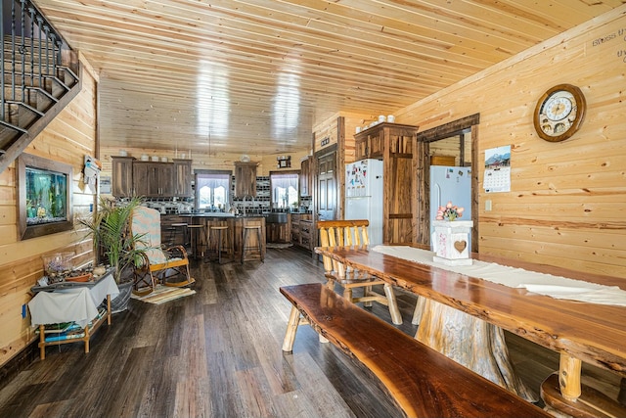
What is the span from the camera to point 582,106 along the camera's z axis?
261 centimetres

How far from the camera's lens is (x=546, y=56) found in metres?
2.93

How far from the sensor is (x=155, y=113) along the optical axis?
5.35 metres

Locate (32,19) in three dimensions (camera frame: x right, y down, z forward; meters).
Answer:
(-2.17, -1.47, 2.27)

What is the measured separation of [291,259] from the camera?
6.29 meters

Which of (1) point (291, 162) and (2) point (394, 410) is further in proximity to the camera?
(1) point (291, 162)

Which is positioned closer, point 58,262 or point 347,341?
point 347,341

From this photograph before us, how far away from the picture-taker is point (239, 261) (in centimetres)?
604

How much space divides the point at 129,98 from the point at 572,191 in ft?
19.1

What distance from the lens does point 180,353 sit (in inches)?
92.1

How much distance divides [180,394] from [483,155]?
3847 mm

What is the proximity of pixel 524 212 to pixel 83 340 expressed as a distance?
14.0 ft

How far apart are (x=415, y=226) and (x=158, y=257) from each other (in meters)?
3.80

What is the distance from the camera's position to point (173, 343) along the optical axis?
2.52 metres

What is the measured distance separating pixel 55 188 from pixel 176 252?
413 cm

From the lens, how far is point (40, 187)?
2.54 meters

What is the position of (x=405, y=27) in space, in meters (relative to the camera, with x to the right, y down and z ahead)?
(0.87, -1.71, 2.77)

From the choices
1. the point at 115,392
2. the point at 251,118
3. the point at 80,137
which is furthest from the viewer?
the point at 251,118

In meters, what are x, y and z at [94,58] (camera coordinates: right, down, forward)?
(-2.45, -1.69, 3.28)

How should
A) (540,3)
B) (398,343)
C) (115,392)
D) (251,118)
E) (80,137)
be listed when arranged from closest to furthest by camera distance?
(398,343) < (115,392) < (540,3) < (80,137) < (251,118)

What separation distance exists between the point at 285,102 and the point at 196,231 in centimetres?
356

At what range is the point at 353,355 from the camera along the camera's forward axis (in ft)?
4.71

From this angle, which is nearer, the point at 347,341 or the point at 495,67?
the point at 347,341
